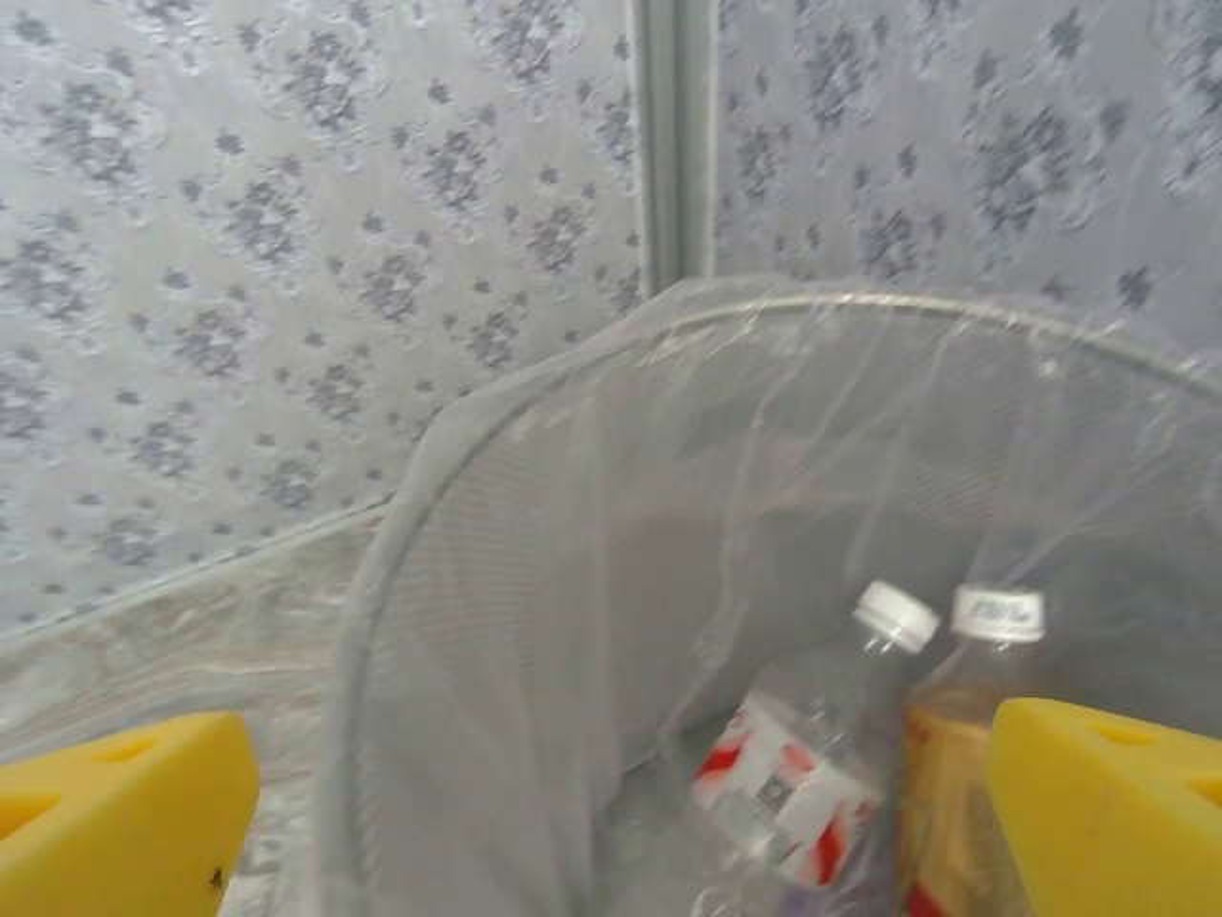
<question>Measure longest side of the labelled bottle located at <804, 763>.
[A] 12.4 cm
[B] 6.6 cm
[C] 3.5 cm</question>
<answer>[A] 12.4 cm</answer>
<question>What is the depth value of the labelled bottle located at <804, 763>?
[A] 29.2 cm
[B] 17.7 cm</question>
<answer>[A] 29.2 cm</answer>
